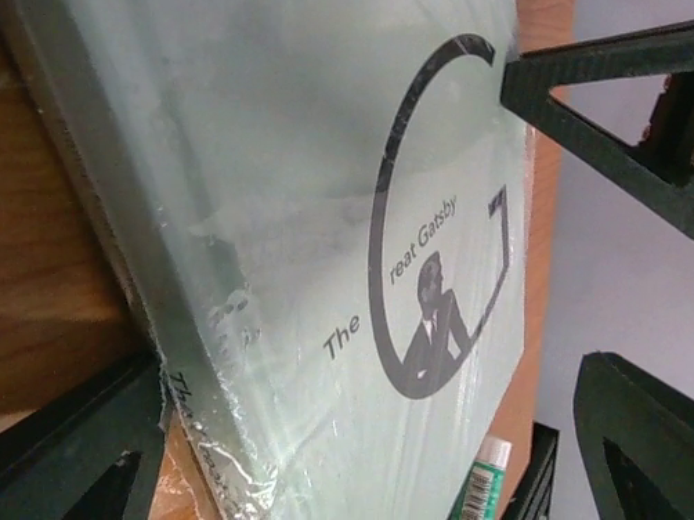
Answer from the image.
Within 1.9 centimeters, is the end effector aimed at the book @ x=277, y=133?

No.

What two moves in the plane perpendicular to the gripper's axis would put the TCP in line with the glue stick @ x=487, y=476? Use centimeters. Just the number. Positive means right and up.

5.4, -15.3

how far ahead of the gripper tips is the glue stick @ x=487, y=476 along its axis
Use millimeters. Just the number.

98

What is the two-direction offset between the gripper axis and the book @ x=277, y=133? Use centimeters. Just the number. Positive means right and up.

-1.6, 4.2

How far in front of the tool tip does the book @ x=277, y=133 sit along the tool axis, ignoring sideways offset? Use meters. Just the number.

0.014

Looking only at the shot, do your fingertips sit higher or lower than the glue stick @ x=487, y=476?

Higher.

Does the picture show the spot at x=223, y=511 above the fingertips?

No.

